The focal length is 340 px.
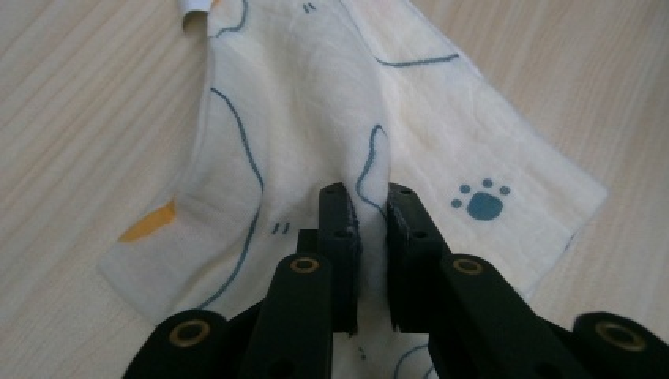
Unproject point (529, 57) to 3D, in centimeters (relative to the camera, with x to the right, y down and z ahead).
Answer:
(8.2, -5.6, 14.3)

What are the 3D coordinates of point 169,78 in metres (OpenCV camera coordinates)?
(-0.062, -0.042, 0.128)

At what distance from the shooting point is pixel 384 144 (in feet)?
0.321

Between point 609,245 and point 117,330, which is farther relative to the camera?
point 609,245

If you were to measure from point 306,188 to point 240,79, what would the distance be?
0.126ft

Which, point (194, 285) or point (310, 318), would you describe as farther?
point (194, 285)

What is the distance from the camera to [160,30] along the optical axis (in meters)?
0.131

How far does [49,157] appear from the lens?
4.59 inches

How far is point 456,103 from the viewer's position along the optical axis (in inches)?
4.25

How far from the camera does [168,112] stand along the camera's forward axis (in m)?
0.125

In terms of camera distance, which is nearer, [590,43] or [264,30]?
[264,30]

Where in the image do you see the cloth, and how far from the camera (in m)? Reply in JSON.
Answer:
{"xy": [316, 119], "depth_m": 0.099}

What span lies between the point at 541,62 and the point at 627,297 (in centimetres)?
9.7

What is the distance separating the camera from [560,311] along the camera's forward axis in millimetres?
121

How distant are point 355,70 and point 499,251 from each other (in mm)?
68

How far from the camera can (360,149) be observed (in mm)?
95

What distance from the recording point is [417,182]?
0.328 feet

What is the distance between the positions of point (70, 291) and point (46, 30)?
0.096 m
